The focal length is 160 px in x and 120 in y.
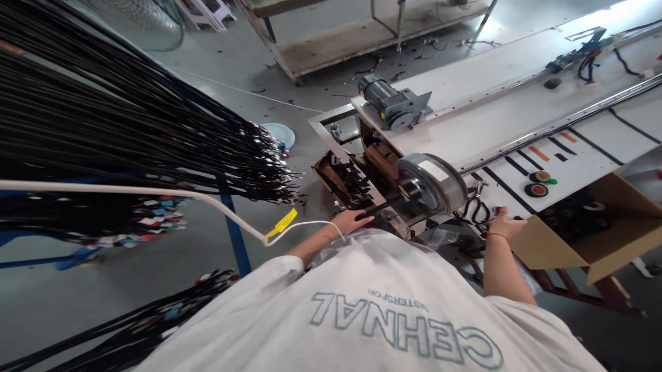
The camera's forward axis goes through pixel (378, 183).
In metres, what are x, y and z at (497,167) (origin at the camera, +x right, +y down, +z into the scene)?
(0.411, -0.075, 0.564)

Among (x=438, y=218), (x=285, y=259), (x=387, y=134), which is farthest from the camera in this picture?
(x=387, y=134)

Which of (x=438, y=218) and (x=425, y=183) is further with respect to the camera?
(x=438, y=218)

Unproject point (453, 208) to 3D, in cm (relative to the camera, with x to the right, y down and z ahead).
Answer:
(17.3, 7.2, 37.3)

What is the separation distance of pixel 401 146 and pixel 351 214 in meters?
0.352

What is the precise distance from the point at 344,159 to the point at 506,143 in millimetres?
573

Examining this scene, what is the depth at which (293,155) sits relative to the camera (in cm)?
159.3

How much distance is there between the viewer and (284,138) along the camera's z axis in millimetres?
1591

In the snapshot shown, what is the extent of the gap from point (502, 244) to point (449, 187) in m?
0.261

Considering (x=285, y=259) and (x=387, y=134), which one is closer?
(x=285, y=259)

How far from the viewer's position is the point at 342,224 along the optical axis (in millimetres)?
433

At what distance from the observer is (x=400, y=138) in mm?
591

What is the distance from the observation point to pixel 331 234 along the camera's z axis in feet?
1.320

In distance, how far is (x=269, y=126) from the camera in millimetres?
1673

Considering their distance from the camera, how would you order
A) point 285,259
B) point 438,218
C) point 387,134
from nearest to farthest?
point 285,259 → point 438,218 → point 387,134

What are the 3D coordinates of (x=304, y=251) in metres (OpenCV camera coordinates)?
(-0.169, 0.203, 0.372)

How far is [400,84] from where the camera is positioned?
26.33 inches

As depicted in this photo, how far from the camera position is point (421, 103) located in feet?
1.774

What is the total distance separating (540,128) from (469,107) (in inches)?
10.55

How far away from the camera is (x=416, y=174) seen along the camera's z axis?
381 millimetres

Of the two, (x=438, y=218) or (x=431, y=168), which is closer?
(x=431, y=168)

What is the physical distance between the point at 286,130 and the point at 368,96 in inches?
55.27

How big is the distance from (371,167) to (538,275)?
4.454 ft
